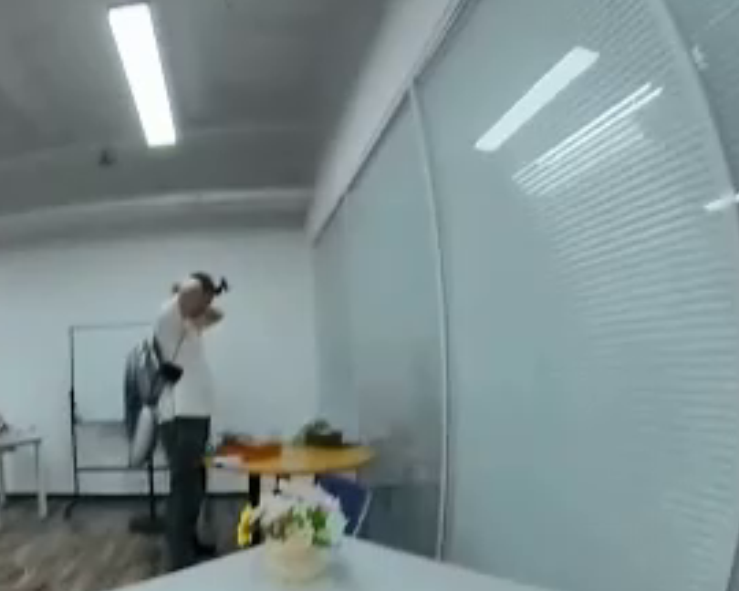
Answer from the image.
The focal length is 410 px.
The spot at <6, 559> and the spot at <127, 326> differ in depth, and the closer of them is the spot at <6, 559>.
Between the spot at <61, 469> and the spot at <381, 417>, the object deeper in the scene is the spot at <61, 469>.
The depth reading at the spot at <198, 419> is 2.22 m.
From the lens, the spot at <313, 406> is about 3.97 m away.
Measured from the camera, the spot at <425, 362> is 1.95 m away.
